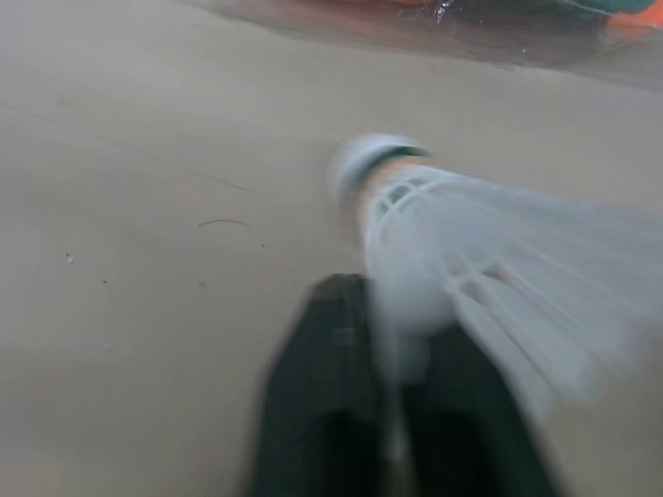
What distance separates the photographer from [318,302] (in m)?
0.07

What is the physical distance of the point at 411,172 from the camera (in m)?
0.12

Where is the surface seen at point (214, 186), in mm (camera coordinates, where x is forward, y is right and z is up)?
(114, -33, 17)

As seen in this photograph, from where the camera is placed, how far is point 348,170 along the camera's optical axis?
12.1 centimetres

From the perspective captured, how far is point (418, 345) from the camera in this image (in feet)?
0.21

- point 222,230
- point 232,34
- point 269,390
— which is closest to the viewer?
point 269,390

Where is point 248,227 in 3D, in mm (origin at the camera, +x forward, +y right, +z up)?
(107, -22, 6)

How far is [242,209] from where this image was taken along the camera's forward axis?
11.0 centimetres

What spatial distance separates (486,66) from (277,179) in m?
0.12

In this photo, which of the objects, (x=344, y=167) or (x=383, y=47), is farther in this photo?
(x=383, y=47)

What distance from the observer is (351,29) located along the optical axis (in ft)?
0.62

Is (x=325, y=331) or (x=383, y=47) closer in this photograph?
(x=325, y=331)

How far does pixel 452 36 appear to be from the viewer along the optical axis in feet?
0.65

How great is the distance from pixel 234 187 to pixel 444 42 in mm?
140

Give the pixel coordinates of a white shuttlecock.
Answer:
(465, 259)

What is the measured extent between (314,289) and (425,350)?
3.4 centimetres

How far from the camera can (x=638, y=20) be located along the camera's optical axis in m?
0.21
